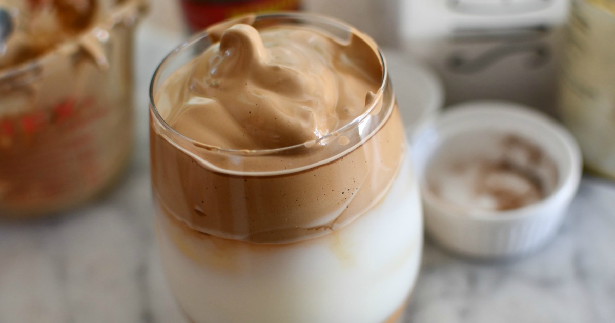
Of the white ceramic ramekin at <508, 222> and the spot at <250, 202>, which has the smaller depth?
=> spot at <250, 202>
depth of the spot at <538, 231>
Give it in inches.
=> 12.9
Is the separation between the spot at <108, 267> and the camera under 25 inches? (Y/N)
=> Y
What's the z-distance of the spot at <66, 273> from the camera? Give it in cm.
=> 35.4
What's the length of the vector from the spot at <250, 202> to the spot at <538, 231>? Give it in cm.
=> 14.2
